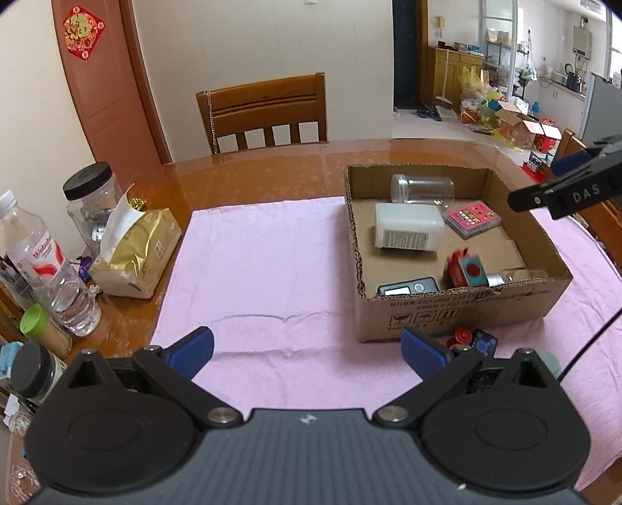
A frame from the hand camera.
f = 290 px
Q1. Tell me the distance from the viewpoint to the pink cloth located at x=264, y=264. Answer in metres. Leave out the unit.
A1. 0.375

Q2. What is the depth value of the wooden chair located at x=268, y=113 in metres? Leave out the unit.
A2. 0.782

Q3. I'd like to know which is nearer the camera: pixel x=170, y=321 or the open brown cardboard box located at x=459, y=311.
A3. open brown cardboard box located at x=459, y=311

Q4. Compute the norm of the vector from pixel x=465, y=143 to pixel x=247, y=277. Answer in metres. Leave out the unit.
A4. 0.641

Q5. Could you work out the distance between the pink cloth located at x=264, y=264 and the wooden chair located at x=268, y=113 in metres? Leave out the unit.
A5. 0.608

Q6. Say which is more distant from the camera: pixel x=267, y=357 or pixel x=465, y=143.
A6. pixel x=465, y=143

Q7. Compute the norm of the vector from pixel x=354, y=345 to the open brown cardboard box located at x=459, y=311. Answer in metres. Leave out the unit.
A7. 0.111

